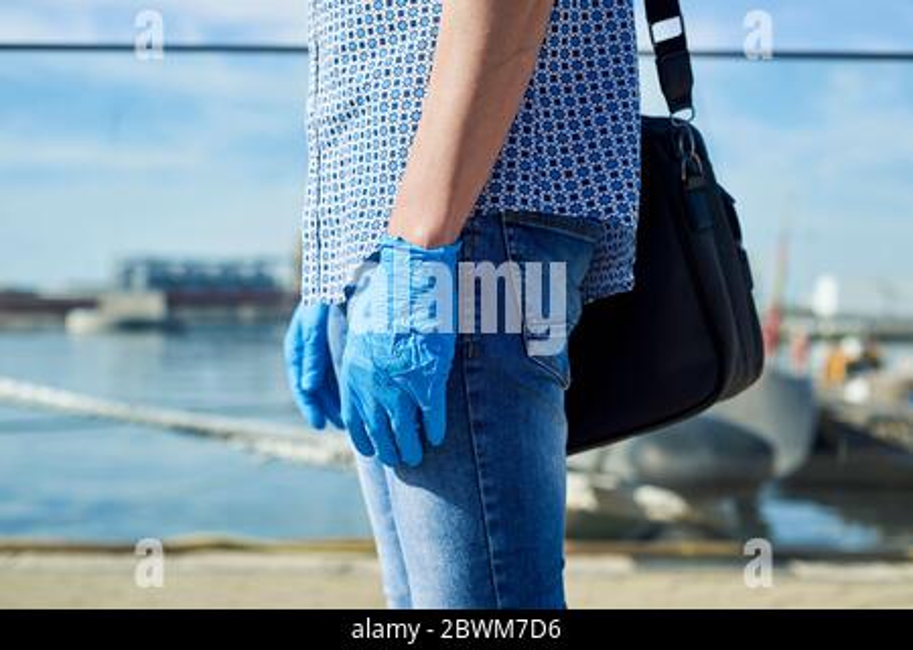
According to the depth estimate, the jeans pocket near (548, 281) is 5.6 ft from the camera.
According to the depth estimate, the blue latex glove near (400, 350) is 5.5 ft from the camera.
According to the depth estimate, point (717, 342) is 5.9 ft from the camera.
